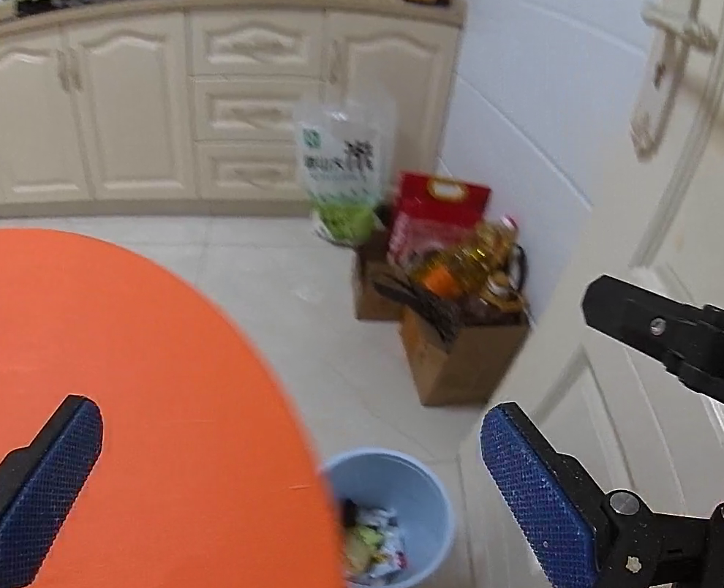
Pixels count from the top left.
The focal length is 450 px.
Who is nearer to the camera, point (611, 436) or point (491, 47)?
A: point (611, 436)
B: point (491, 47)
A
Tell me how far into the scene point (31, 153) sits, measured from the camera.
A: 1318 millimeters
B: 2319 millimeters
A
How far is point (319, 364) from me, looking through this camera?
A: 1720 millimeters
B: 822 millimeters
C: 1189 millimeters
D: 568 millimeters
C
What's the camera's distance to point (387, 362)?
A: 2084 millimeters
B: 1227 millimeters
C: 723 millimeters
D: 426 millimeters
B
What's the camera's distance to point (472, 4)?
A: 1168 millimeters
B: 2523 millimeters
A
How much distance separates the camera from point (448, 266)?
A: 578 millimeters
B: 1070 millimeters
B
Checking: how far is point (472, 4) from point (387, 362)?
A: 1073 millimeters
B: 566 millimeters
A
